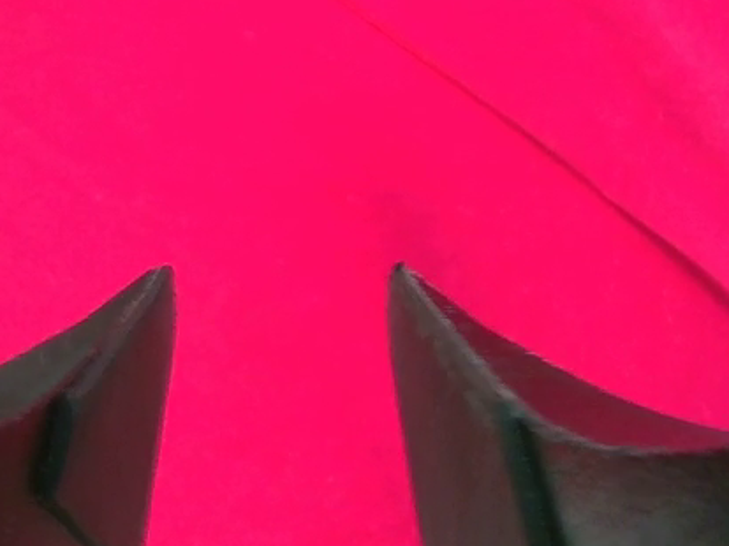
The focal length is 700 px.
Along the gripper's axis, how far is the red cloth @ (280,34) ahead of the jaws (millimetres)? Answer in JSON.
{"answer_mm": 155}
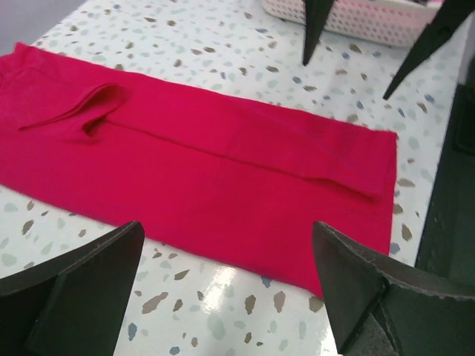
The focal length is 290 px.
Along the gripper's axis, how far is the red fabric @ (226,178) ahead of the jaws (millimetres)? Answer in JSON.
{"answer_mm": 168}
